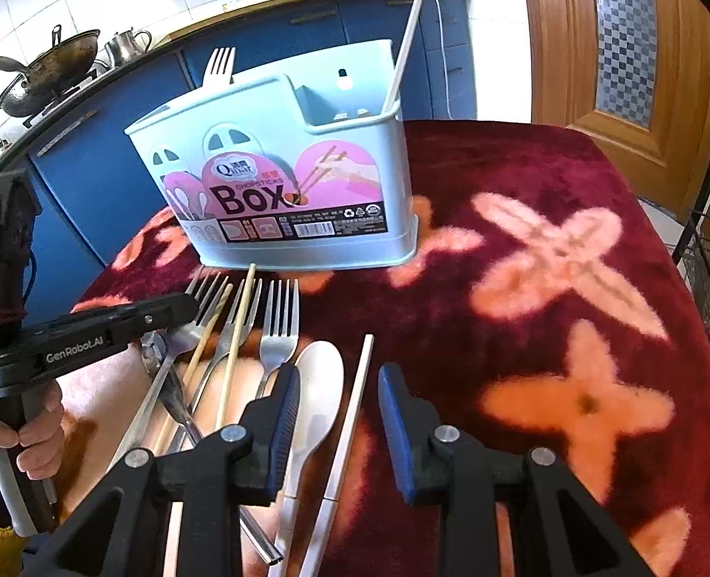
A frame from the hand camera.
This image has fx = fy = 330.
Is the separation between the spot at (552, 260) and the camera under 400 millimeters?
yes

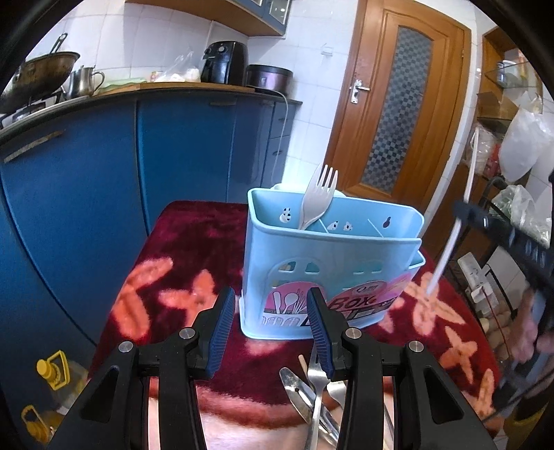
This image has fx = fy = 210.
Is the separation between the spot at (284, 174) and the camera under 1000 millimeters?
no

